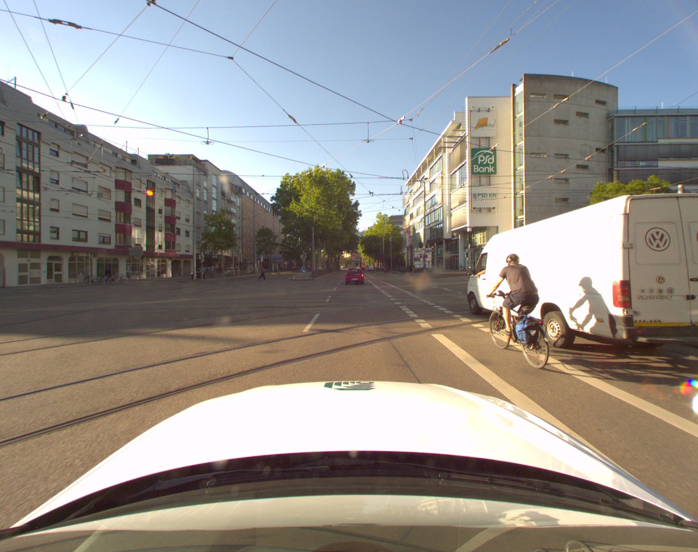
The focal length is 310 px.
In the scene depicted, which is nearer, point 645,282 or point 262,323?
point 645,282

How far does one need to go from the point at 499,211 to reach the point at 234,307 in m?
41.8

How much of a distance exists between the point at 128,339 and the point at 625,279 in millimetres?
9061

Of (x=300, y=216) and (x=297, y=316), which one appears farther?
(x=300, y=216)

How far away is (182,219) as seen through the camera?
178 ft

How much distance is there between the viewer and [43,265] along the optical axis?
29039 mm

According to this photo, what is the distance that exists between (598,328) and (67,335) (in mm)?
10881

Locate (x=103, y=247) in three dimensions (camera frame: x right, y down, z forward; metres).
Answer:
(-29.67, -3.37, 36.33)

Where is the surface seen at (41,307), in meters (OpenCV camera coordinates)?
(-12.62, 1.26, 12.38)

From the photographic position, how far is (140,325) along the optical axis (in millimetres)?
8424

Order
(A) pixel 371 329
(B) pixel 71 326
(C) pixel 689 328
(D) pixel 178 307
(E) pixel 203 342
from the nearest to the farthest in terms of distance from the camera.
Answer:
(C) pixel 689 328 < (E) pixel 203 342 < (A) pixel 371 329 < (B) pixel 71 326 < (D) pixel 178 307

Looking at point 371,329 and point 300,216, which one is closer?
point 371,329

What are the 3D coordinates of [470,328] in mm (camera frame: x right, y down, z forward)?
(2991, 1272, 7646)

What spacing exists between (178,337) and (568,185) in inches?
1830

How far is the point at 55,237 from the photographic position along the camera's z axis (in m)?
30.4

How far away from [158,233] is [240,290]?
35.9 m

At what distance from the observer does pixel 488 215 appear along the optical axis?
43.3 m

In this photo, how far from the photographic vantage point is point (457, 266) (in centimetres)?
5181

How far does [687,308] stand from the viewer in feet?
14.0

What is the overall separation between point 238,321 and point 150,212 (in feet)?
154

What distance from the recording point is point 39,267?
28.7m

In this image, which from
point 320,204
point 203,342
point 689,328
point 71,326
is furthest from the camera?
point 320,204

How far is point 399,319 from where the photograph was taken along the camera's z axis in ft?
30.1
